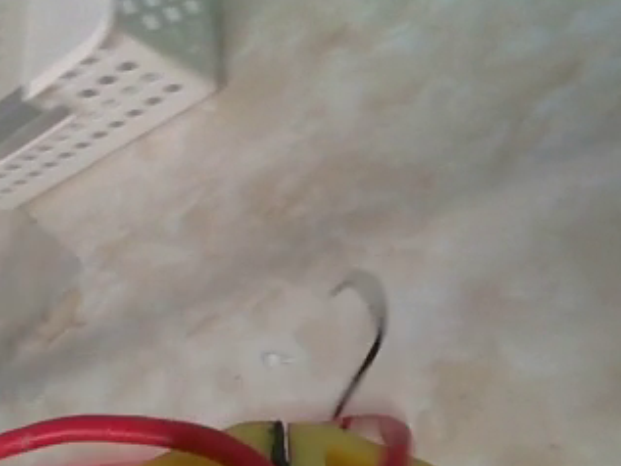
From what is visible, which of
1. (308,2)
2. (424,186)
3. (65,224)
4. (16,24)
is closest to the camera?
(424,186)

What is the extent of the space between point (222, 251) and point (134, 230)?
0.07m

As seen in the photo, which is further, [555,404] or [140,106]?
[140,106]

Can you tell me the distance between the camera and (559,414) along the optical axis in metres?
0.26

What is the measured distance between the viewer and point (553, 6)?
0.30 m

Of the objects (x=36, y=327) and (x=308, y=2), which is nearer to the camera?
(x=308, y=2)

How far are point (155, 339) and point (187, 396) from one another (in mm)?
38

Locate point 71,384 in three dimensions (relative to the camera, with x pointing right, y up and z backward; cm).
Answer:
(-12.7, -8.0, -41.0)

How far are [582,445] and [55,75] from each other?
0.27 meters

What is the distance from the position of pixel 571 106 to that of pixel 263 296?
0.498 ft

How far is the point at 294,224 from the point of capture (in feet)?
1.13

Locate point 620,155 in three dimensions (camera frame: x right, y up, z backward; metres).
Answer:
(0.105, 0.027, -0.265)

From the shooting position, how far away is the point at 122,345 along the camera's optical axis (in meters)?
0.39

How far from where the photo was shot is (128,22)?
34.6 centimetres

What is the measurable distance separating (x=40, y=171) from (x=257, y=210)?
16.0cm

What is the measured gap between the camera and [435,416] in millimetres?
281

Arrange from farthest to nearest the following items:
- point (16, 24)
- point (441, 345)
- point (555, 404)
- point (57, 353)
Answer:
point (16, 24)
point (57, 353)
point (441, 345)
point (555, 404)

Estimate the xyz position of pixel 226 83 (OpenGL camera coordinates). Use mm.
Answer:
(-45, 79, -401)

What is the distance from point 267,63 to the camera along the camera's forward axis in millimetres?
387

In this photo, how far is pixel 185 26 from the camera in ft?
1.27

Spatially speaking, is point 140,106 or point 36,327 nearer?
point 140,106

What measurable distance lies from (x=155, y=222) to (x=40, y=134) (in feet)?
0.25

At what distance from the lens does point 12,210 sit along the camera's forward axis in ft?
1.63
